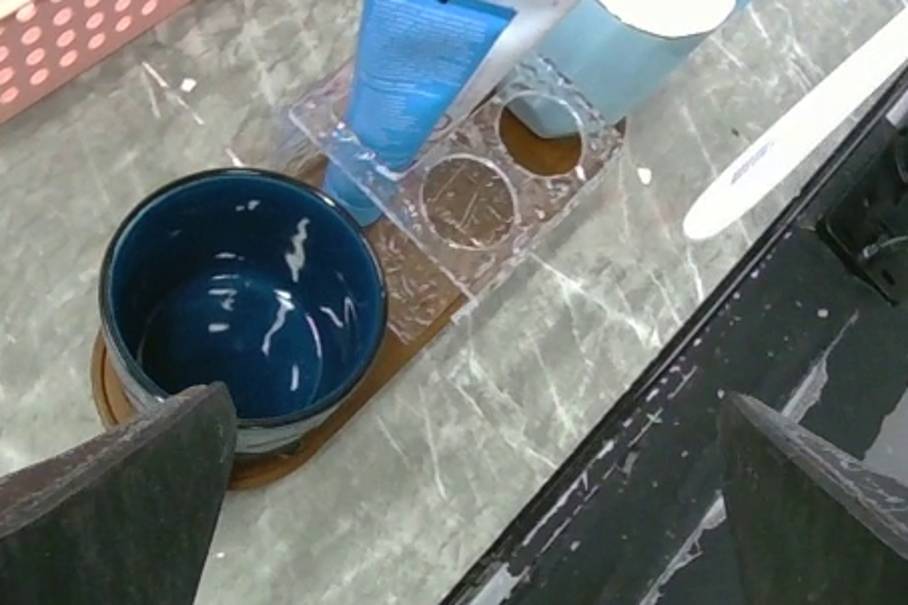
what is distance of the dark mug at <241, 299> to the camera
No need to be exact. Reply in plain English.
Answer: 35 cm.
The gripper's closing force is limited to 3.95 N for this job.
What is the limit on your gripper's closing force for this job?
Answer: My gripper's closing force is limited to 3.95 N.
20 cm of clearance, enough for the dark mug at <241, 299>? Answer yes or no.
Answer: yes
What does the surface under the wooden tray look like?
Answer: It is a grey-green, marble-patterned surface with white veins.
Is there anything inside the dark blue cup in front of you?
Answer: No, the dark blue cup is empty.
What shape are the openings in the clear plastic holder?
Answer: The openings in the clear plastic holder are round.
